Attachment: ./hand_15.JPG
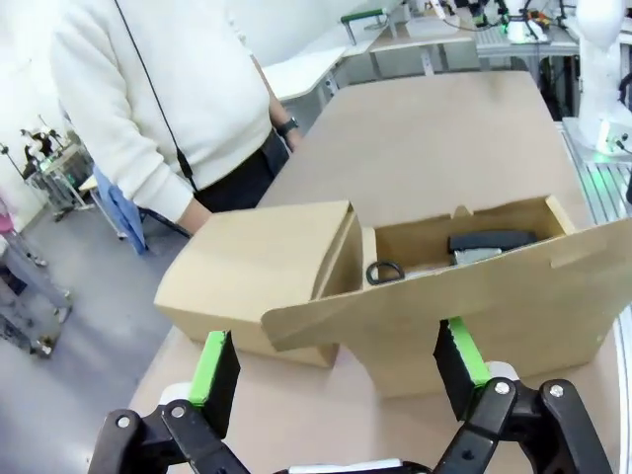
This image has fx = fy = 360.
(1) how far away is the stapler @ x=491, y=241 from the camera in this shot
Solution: Depth: 38.2cm.
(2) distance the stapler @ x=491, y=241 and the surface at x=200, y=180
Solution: ~59.7cm
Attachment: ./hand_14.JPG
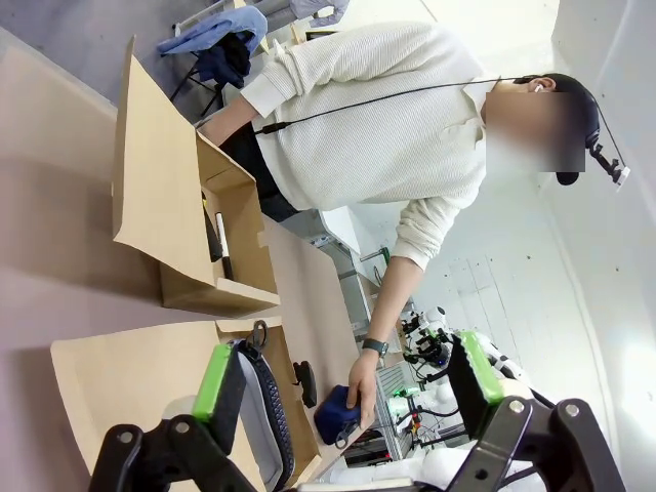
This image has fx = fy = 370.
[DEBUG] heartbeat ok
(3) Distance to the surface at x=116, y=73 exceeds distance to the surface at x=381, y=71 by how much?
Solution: 82.6cm.
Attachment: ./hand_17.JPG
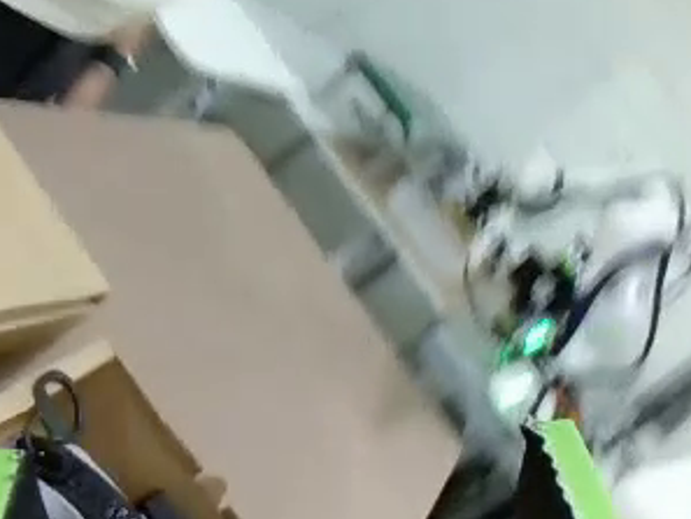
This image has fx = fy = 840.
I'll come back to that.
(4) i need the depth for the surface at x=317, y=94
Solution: I'd say 231.6cm.
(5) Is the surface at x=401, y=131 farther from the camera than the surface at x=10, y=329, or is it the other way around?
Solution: Farther: the surface at x=401, y=131
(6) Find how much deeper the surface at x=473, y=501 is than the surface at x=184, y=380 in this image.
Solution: My estimate is 201.5cm.
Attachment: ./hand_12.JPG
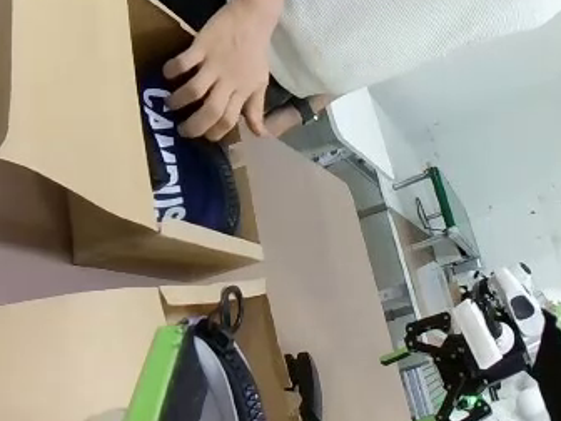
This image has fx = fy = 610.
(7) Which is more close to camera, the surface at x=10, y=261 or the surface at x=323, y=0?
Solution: The surface at x=10, y=261 is closer.
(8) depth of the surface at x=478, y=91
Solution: Roughly 345.4cm.
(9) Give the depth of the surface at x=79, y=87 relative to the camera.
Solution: Looks like 35.8cm.
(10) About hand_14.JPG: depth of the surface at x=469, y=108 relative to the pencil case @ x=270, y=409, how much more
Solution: Around 32.9cm, I think.
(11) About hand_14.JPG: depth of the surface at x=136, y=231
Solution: The depth is 26.9cm.
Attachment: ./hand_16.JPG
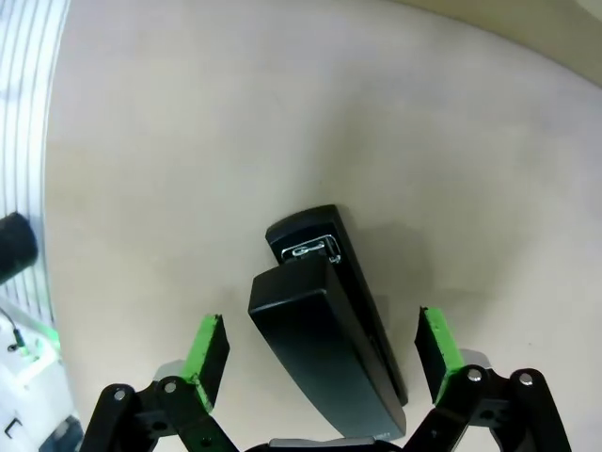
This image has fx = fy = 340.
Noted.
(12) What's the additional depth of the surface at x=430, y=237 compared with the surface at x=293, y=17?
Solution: 2.2cm behind.
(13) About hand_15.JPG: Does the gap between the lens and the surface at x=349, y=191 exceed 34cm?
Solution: Yep
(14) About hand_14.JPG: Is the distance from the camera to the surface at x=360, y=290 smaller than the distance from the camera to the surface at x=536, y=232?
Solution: Yep
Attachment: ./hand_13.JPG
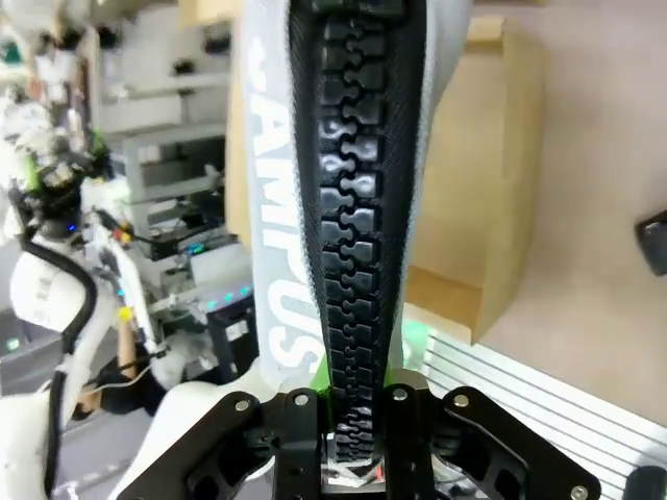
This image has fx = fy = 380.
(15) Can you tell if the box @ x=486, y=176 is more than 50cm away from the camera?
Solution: Nope
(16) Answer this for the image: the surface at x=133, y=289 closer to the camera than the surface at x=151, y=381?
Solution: Yep
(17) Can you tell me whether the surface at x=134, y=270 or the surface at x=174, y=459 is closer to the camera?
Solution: It looks like the surface at x=174, y=459 is nearer.
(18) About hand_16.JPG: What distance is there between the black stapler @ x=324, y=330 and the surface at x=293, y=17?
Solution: I get 12.1cm.
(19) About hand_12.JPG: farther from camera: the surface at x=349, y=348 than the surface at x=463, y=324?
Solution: Yep
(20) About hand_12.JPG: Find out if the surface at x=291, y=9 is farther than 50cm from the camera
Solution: Yep
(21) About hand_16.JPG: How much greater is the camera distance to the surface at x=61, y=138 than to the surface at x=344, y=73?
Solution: 2.7cm more distance.
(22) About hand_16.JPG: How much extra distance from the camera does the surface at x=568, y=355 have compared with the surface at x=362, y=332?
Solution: Roughly 2.6cm.
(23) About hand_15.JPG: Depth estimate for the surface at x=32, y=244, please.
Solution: Depth: 352.8cm.
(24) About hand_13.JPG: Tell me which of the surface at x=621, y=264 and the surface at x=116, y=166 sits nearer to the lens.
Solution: Looks like the surface at x=621, y=264.
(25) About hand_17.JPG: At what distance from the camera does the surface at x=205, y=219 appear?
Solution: About 95.1cm.
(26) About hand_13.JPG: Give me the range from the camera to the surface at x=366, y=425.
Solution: 10.9cm or so.
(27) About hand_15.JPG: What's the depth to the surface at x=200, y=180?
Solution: The camera is 74.7cm from the surface at x=200, y=180.
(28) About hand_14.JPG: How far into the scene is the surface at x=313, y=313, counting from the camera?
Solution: It's roughly 93.7cm from the lens.
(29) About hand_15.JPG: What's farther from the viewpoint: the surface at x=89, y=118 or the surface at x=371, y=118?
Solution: Farther: the surface at x=371, y=118
